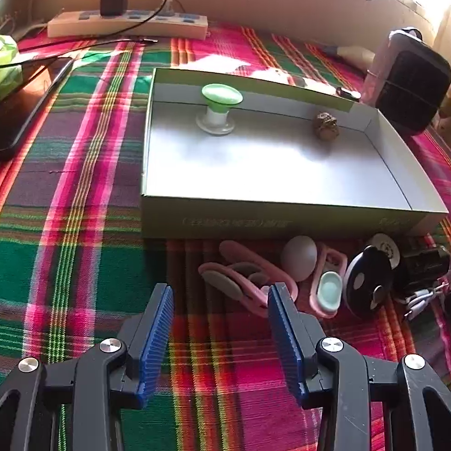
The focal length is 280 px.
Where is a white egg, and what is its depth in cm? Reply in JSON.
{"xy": [299, 258], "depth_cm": 14.8}
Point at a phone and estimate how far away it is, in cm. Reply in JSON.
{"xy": [8, 118], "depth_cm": 18.4}
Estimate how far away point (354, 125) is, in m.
0.28
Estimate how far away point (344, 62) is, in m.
0.47
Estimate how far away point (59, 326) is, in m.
0.12
